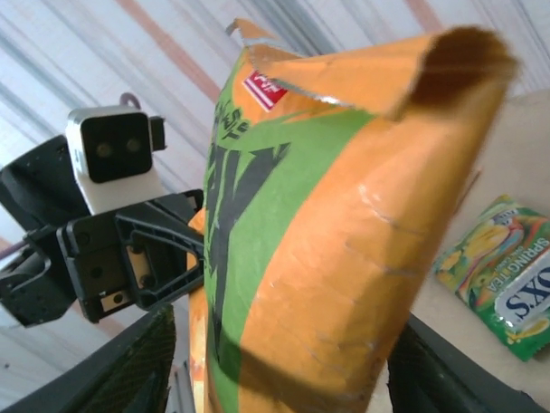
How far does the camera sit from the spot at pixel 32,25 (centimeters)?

About 68.4cm from the camera.

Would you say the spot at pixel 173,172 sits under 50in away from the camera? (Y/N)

Y

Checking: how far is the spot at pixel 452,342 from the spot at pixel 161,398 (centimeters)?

It comes to 37.1cm.

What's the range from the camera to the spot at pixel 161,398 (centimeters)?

8.4cm from the camera.

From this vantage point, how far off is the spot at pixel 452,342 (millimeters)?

About 371mm.

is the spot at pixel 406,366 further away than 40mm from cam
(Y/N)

Y

